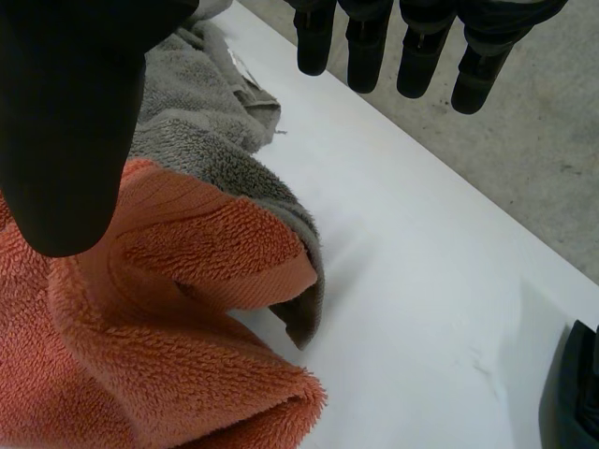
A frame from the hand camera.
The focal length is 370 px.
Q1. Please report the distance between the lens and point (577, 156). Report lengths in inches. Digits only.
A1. 21.2

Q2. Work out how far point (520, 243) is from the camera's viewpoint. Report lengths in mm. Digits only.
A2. 546

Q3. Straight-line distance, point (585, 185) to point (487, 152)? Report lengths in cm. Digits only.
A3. 14.5

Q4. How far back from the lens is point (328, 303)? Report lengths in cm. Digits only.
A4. 28.4

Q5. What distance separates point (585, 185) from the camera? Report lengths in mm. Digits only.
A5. 547

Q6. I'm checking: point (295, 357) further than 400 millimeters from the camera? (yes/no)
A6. no

